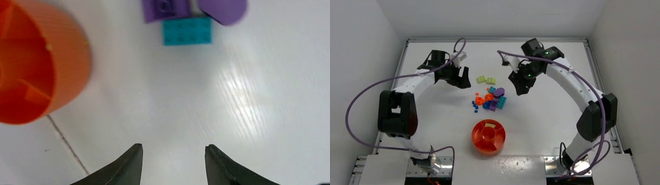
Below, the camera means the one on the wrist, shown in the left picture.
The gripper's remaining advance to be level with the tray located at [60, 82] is 105 mm.
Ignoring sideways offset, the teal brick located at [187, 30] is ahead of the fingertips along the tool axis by 176 mm.
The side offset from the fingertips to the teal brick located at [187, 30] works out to 18 mm to the right.
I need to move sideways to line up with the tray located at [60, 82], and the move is 128 mm to the left.
